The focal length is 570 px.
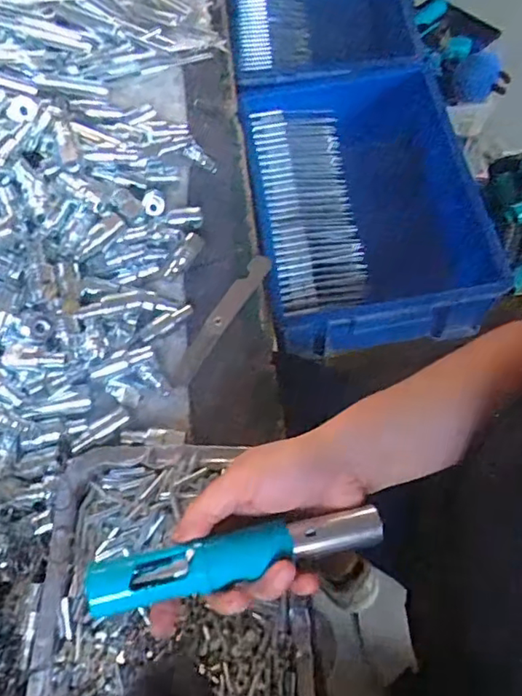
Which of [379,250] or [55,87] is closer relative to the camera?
[55,87]

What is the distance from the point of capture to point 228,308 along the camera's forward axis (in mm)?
511

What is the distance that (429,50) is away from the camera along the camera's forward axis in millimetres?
963

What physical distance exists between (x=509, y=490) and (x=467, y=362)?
278 mm

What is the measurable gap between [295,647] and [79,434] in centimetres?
22.4

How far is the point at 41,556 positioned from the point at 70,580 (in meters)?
0.031

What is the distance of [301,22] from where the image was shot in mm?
1059

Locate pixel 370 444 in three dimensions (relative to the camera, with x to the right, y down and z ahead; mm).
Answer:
(73, 65, 390)

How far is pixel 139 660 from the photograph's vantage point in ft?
1.270

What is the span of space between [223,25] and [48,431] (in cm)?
50.4

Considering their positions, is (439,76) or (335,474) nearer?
(335,474)

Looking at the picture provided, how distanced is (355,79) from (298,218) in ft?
0.738

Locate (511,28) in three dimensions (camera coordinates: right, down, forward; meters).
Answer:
(0.497, -0.633, 1.124)

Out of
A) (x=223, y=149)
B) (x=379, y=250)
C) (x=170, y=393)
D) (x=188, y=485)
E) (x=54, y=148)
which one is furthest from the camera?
(x=379, y=250)

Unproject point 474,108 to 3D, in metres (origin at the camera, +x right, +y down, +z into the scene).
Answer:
(0.361, -0.406, 0.962)

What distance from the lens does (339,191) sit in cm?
86.0

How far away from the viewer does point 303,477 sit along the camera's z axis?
0.363 meters

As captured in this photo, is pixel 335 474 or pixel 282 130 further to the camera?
pixel 282 130

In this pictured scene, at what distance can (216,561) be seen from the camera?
0.341 meters

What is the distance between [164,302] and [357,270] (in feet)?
1.272

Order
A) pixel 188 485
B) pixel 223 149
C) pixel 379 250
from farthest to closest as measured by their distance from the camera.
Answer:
1. pixel 379 250
2. pixel 223 149
3. pixel 188 485

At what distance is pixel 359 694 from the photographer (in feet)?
2.751

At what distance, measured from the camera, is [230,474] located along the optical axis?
1.168 ft
